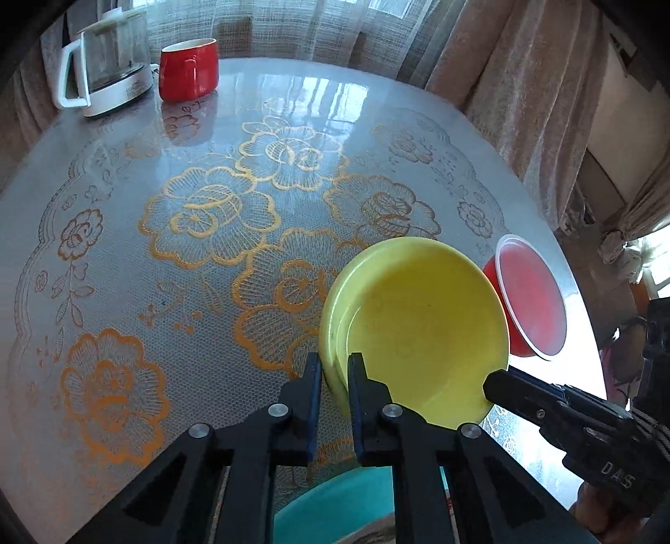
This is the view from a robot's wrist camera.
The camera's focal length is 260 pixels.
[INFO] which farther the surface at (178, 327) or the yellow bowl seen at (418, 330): The yellow bowl seen at (418, 330)
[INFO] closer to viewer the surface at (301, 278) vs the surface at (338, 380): The surface at (338, 380)
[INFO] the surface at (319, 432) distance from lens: 14 centimetres
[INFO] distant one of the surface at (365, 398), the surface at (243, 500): The surface at (365, 398)
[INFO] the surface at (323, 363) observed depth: 11 centimetres
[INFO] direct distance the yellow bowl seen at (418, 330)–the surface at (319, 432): 9 centimetres
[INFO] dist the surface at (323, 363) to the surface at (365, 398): 3 centimetres
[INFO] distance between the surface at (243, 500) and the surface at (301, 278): 14 centimetres
